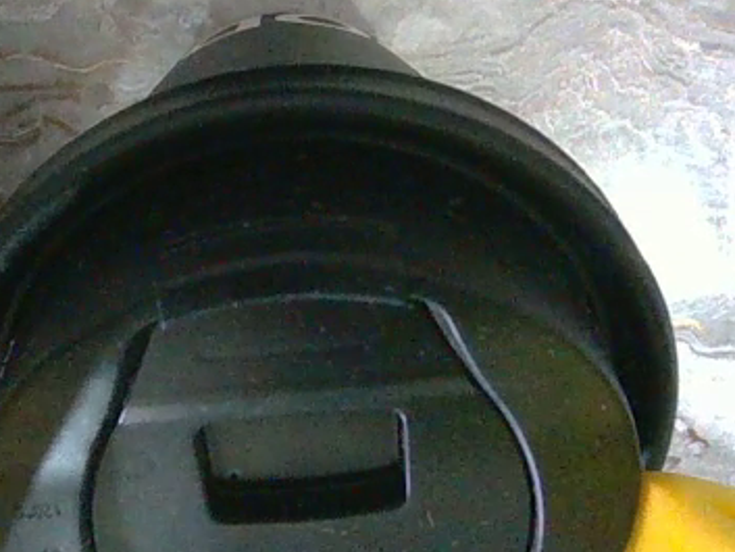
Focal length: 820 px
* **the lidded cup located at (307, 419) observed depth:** 3.2 inches
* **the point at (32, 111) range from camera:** 7.3 inches
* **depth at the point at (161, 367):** 2.9 inches
